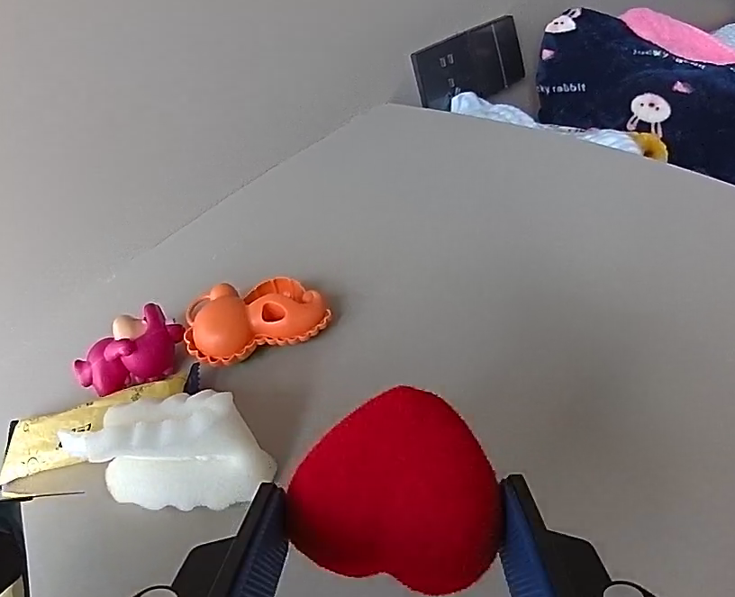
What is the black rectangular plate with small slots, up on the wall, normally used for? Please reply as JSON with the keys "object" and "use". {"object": "wall power outlet", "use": "supplying electricity to plugged-in devices"}
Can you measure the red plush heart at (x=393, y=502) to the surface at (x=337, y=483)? 0.5 inches
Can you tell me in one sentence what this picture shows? A gripper holds a soft red heart above a pale grey surface, with an orange seahorse-like toy, a magenta toy figure, a white foam-like piece and a yellow packet to the left, and dark rabbit-patterned fabric in the background.
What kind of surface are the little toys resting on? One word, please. Table
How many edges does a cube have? A cube has twelve edges.
